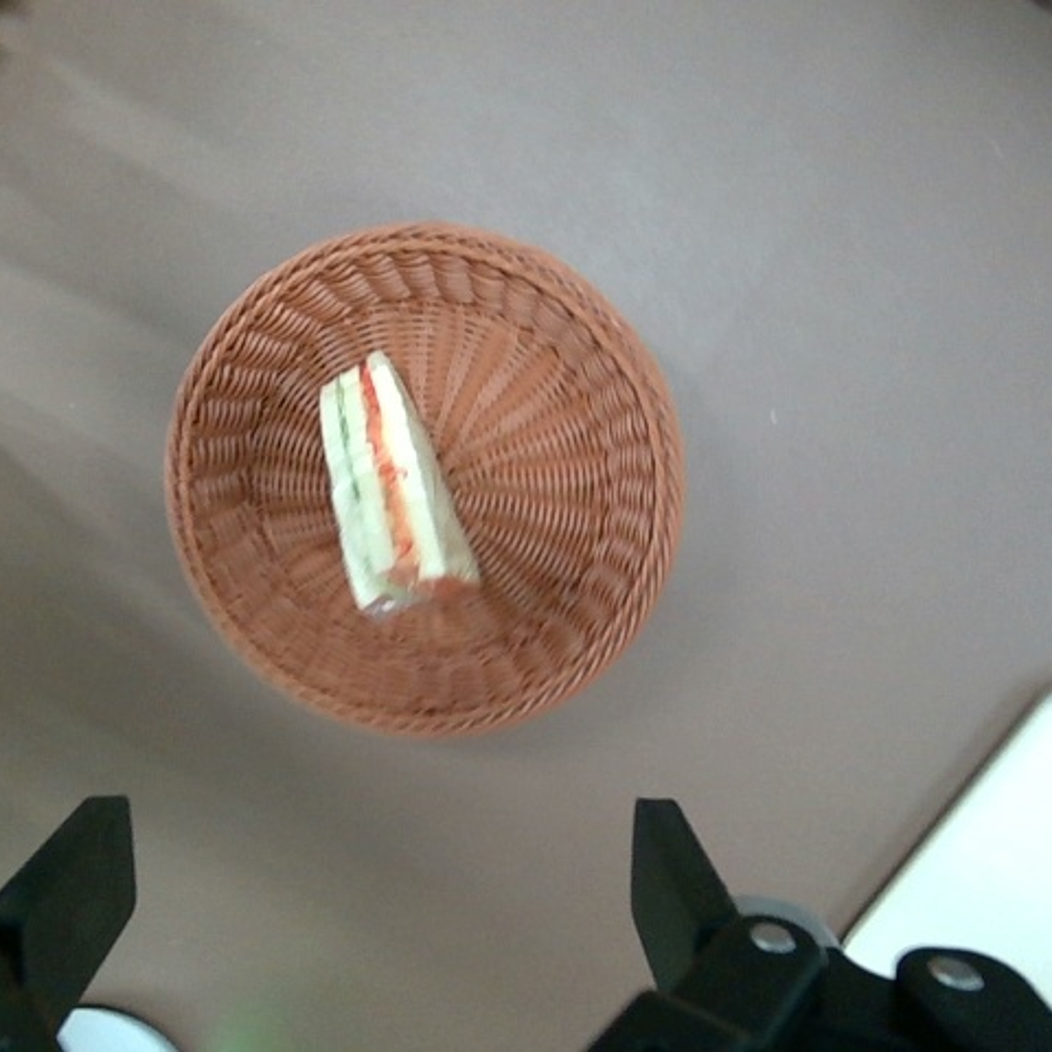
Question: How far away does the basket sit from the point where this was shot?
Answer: 19.9 in

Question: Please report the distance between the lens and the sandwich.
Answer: 17.2 in

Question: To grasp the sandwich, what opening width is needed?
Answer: 2.3 in

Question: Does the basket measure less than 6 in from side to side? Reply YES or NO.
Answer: NO

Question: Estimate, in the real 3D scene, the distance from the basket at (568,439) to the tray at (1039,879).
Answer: 17.2 in

